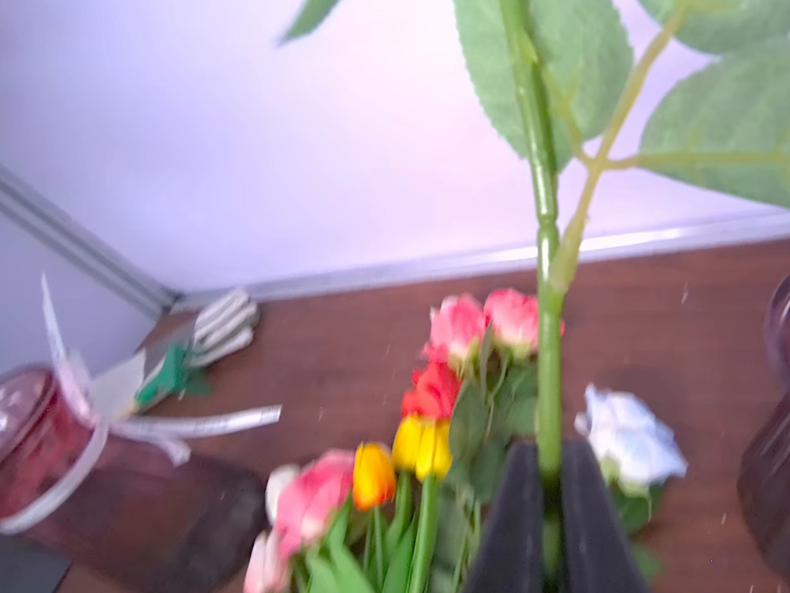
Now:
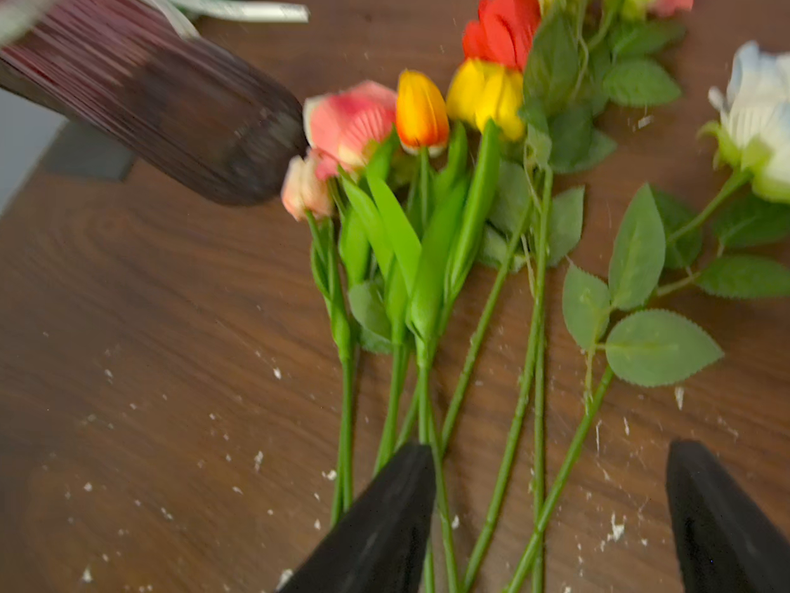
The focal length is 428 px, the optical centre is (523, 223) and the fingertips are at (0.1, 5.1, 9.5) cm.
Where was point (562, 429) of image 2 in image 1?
out of view
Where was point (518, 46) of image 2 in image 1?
[444, 403]
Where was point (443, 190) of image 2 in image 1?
[394, 542]
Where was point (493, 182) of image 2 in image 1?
[434, 523]
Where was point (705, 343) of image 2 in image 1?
out of view
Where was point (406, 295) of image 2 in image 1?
out of view
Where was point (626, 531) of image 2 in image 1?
out of view
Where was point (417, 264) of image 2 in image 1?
out of view
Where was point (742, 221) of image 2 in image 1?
[620, 512]
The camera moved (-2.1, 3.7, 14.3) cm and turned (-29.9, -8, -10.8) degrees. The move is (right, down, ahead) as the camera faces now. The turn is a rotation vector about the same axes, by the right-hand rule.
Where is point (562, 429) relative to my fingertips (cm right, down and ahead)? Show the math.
In image 1: out of view, so can't triangulate
Depth by eye ≈ 23.7 cm
Right of the camera ≈ 2.1 cm
Down from the camera ≈ 10.7 cm
Offset = (right, down, depth) − fingertips = (2.1, 10.7, 23.7) − (0.1, 5.1, 9.5) = (2.0, 5.6, 14.2) cm
Is that point where the fingertips would close? no
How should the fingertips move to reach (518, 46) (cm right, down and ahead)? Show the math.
In image 1: (444, 403)
Lens distortion: small, but non-square pixels can throw off triangulation
Depth by eye ≈ 28.7 cm
Right of the camera ≈ -0.3 cm
Down from the camera ≈ -11.1 cm
Offset = (right, down, depth) − fingertips = (-0.3, -11.1, 28.7) − (0.1, 5.1, 9.5) = (-0.4, -16.2, 19.2) cm
Is that point where the fingertips would close? no
